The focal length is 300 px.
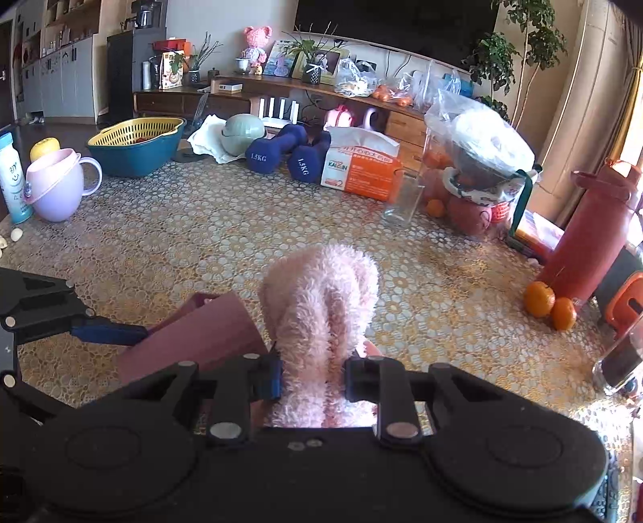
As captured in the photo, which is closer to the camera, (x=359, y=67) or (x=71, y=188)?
(x=71, y=188)

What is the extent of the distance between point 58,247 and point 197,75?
7.300ft

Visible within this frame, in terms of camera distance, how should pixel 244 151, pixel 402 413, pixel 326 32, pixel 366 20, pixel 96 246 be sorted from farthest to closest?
pixel 326 32 > pixel 366 20 > pixel 244 151 > pixel 96 246 > pixel 402 413

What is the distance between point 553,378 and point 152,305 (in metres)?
0.479

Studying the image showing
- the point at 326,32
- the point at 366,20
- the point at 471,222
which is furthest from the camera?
the point at 326,32

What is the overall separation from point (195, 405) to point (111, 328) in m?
0.135

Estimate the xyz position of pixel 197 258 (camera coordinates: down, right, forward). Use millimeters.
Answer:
(-19, -139, 333)

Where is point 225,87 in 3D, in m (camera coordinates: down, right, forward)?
(-1.247, -0.602, 1.657)

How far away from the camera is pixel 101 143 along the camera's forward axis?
16.97 inches

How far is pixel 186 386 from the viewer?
75mm

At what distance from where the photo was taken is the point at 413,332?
0.302m

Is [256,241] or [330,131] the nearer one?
[256,241]

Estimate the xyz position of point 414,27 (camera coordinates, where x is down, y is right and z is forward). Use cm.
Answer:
(-144.9, 58.5, 124.4)

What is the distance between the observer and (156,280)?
29.7cm

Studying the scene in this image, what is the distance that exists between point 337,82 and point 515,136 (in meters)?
1.341

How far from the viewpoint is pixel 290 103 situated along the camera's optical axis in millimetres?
1754

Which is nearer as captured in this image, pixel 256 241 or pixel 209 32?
pixel 256 241

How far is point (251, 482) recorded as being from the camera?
0.134 ft

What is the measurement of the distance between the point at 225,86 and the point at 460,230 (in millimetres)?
1870

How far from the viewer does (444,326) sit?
0.315 m

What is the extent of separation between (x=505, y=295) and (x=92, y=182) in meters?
0.669

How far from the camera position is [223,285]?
31.0 cm

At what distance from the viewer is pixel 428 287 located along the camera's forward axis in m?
0.360
